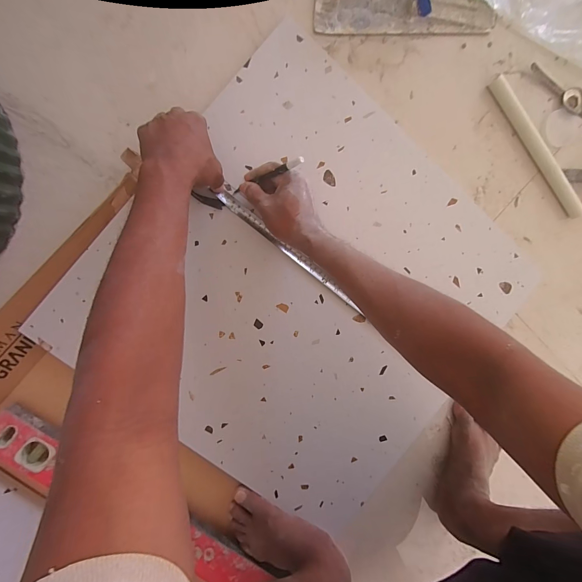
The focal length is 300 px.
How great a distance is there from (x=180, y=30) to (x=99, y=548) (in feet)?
1.91

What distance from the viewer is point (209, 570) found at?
46.4 cm

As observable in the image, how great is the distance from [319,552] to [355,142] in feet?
2.10

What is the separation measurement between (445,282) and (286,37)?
450 mm

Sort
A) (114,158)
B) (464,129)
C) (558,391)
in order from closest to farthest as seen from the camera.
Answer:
(558,391)
(114,158)
(464,129)

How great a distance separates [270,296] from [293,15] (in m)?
0.42

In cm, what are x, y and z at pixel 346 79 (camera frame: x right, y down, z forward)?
(8.4, -32.0, 45.5)

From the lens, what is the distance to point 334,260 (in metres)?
0.36

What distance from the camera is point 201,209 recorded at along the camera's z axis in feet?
1.45

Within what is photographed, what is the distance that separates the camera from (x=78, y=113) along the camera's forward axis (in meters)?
0.42

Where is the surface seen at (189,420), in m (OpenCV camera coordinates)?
(-0.156, 0.198, 0.461)

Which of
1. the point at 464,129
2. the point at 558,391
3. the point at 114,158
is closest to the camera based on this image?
the point at 558,391

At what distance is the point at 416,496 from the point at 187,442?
0.42m

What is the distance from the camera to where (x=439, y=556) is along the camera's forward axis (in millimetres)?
559

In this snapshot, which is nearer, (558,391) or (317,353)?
(558,391)

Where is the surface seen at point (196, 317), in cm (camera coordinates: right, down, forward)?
(-14.1, 3.9, 45.1)

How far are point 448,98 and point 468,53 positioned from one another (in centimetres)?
7.6

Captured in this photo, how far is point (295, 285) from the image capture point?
472mm

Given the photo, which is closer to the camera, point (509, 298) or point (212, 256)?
point (212, 256)

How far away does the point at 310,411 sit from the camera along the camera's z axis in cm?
49.2

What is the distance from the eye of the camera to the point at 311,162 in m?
0.46

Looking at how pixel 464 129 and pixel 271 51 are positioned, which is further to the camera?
pixel 464 129

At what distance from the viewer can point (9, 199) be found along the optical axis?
15.77 inches
